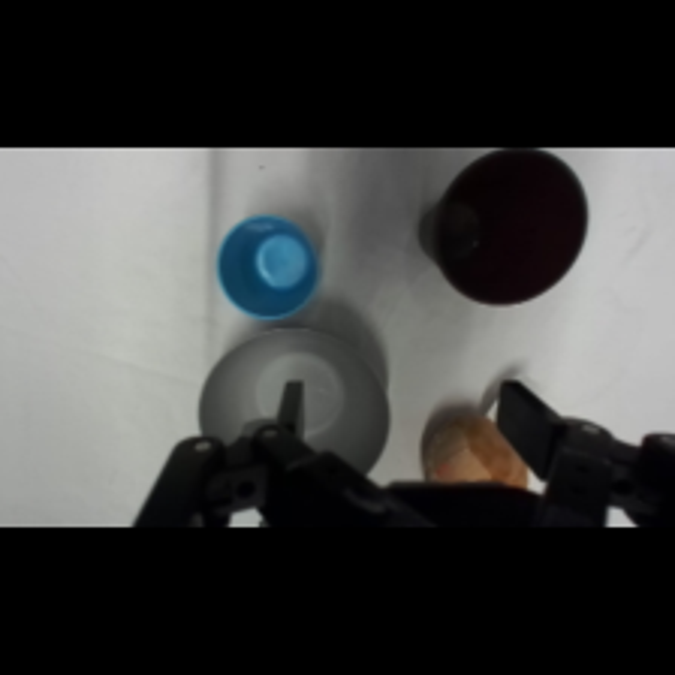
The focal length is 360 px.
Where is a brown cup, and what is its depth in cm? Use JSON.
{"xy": [513, 224], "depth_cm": 29.1}
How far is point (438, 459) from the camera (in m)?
0.346
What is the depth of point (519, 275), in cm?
26.2
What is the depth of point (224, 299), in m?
0.370
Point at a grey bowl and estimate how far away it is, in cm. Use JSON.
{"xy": [345, 405], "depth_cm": 38.7}
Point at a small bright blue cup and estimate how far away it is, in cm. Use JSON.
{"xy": [269, 269], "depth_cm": 35.8}
